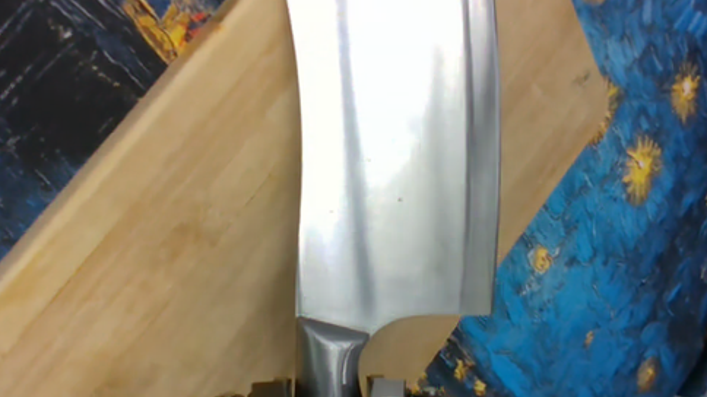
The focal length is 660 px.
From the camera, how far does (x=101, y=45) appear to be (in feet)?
0.77

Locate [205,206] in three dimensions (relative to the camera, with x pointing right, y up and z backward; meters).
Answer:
(-0.059, -0.003, -0.264)

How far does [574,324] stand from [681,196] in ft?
0.51

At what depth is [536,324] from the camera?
48.8 cm

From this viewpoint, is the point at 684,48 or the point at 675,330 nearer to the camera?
the point at 684,48

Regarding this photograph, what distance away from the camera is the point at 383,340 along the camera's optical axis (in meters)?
0.35

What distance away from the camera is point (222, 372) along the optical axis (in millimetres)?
295

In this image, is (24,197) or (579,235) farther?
(579,235)

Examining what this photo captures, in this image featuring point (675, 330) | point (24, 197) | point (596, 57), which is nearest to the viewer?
point (24, 197)

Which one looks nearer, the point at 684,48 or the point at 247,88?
the point at 247,88

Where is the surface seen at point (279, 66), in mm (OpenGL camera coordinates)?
(-30, 53, -266)

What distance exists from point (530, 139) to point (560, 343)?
207 mm

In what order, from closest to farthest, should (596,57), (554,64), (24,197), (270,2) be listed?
1. (24,197)
2. (270,2)
3. (554,64)
4. (596,57)

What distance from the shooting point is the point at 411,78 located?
214 mm

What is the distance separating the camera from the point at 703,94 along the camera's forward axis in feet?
1.77

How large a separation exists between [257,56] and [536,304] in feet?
1.01

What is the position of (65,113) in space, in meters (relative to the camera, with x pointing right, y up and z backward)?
(-0.102, 0.030, -0.234)

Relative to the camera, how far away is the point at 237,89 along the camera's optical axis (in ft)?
0.85

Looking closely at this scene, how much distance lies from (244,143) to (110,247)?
65mm

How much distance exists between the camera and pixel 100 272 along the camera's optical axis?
245 millimetres

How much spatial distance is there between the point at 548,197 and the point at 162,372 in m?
0.28

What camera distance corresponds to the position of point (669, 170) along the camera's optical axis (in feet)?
1.78

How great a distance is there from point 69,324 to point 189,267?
0.05m
